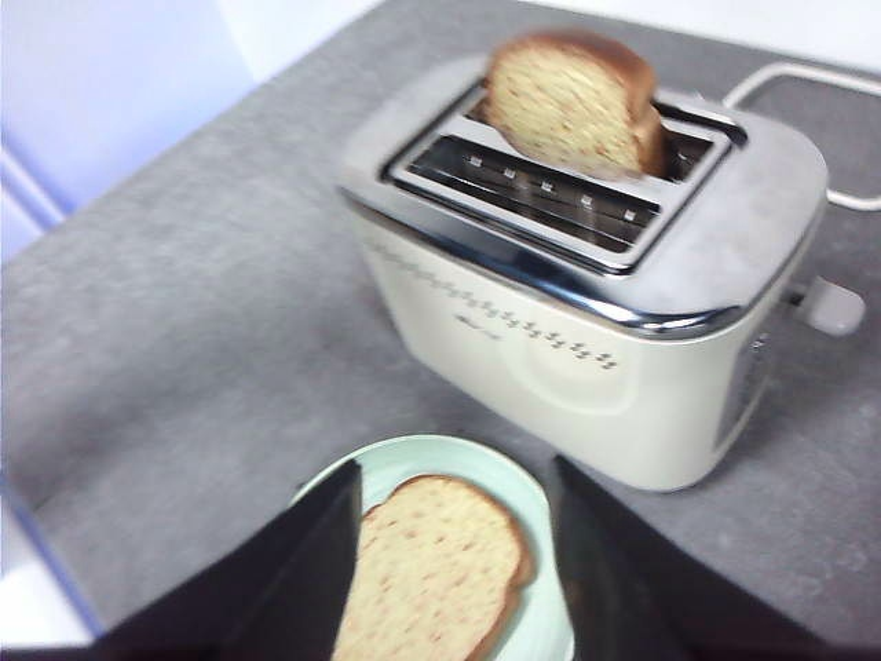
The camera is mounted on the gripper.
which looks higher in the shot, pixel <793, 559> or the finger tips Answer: The finger tips
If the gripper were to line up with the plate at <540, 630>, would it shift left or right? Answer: right
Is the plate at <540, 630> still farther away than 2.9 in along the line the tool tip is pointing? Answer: Yes
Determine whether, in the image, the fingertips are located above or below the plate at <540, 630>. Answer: Above
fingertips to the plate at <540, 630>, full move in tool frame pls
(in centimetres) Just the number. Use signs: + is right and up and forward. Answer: [5.1, -22.2, 17.0]
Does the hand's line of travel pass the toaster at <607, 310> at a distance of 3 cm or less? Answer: No
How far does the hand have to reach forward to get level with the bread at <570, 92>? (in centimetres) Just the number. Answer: 24.8
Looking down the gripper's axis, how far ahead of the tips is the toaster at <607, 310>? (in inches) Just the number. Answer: 5.8
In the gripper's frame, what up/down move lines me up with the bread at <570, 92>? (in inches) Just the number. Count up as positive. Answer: 2.7
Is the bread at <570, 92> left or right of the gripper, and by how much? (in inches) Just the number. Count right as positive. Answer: 2.5
